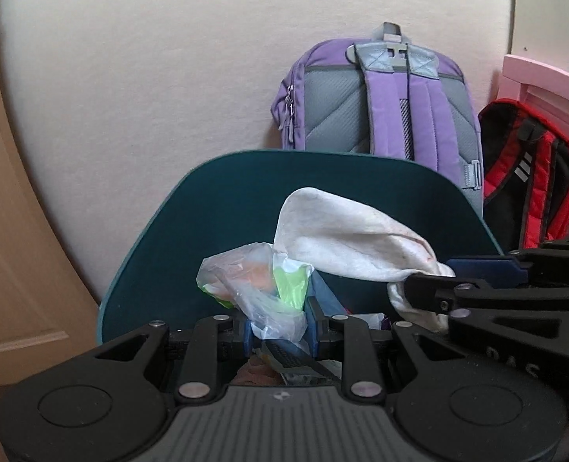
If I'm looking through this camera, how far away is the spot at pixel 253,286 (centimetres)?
13.4

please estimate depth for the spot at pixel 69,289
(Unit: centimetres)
50.4

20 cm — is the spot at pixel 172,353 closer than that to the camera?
Yes.

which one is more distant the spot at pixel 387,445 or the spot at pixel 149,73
spot at pixel 149,73

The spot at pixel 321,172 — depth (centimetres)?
25.8

